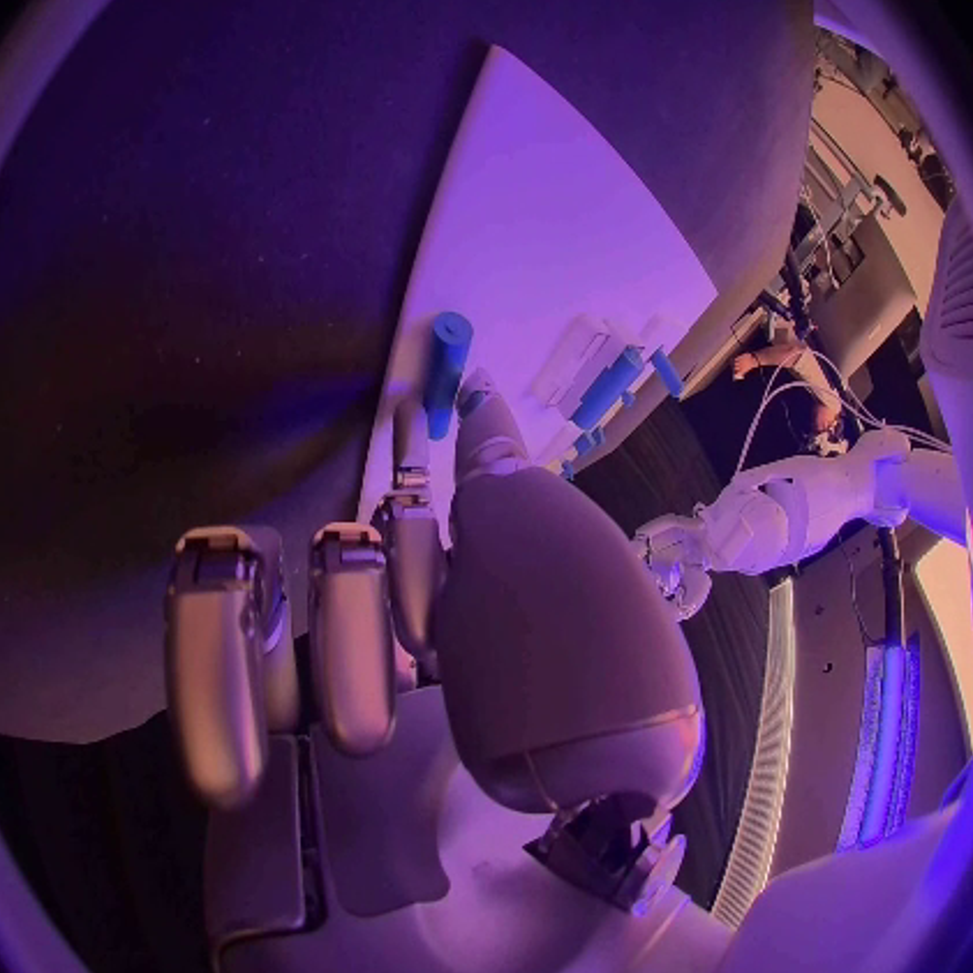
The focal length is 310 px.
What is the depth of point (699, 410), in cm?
198.3
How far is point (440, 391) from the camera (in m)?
0.119
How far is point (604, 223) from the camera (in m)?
0.104
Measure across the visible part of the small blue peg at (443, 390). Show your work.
Real size ≈ 5.0 cm
Endpoints: (436, 440), (455, 312)
Size in pixels = √((455 − 436)² + (440 − 312)²) = 129 px
